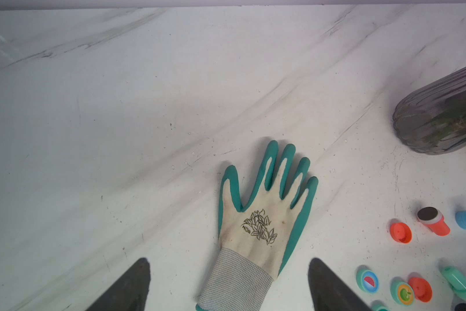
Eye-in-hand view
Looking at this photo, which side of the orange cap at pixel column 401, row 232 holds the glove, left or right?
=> Left.
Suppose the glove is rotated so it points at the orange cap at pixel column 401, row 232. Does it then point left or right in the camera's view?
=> Right.
